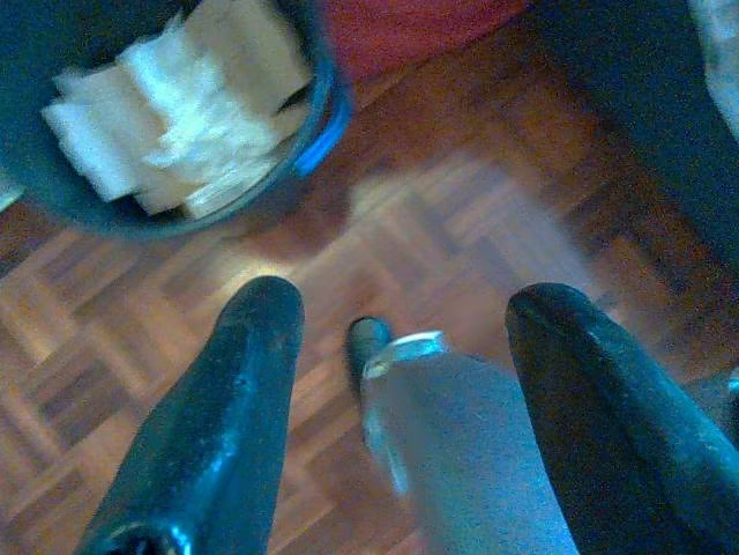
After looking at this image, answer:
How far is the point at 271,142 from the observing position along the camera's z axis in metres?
0.462

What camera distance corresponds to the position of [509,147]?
0.659 meters

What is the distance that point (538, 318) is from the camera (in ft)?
0.287

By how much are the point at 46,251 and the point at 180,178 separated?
0.275 metres

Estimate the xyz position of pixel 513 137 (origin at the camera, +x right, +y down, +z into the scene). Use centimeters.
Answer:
(20.6, -20.2, 66.0)

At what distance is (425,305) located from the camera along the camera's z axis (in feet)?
2.114

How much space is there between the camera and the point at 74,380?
59.7 centimetres

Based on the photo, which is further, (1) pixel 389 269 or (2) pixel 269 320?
(1) pixel 389 269

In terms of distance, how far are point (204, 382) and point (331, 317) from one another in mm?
571

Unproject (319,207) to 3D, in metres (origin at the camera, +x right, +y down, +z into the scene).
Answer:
(-0.068, -0.096, 0.630)

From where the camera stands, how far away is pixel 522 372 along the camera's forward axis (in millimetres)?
98

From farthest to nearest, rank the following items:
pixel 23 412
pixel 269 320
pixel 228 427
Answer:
pixel 23 412, pixel 269 320, pixel 228 427

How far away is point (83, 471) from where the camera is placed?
1.961ft

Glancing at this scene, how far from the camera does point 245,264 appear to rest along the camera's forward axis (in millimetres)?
618

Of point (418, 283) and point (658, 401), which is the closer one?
point (658, 401)

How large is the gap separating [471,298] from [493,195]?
0.149m

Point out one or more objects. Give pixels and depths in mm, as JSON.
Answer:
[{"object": "parquet floor", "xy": [462, 231], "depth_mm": 650}]

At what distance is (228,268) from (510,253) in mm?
391
